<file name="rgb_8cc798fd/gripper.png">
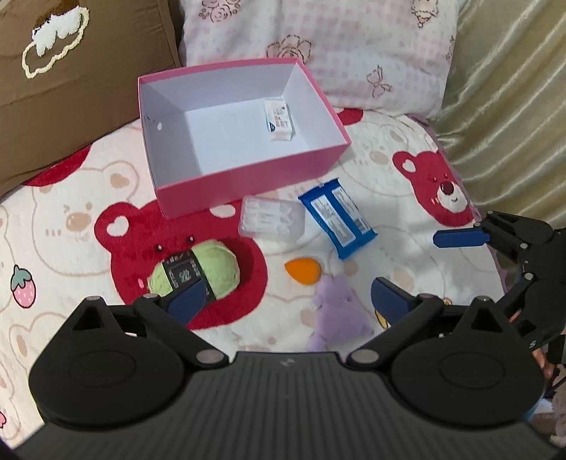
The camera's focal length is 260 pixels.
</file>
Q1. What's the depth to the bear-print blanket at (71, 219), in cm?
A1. 32

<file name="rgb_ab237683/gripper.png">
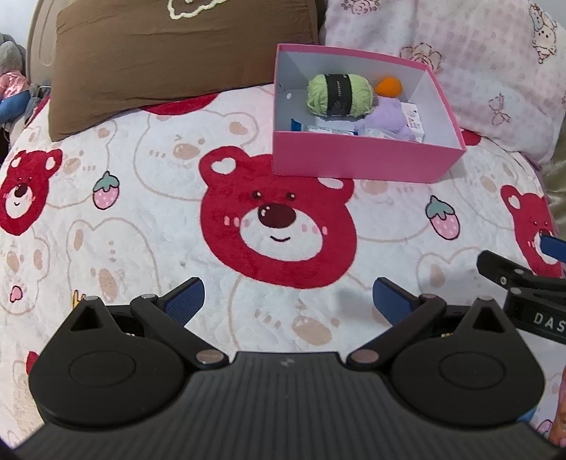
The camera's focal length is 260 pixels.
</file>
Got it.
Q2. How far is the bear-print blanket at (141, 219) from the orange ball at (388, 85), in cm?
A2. 49

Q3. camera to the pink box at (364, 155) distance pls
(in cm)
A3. 34

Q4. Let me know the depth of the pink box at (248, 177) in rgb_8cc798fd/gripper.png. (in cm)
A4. 34

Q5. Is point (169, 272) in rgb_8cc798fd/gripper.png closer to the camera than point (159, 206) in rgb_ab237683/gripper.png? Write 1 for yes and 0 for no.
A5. 1

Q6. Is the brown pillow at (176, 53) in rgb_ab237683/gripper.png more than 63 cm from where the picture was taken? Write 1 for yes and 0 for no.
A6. 0

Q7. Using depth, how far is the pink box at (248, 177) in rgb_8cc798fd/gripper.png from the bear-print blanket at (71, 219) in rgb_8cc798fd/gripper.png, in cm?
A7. 30

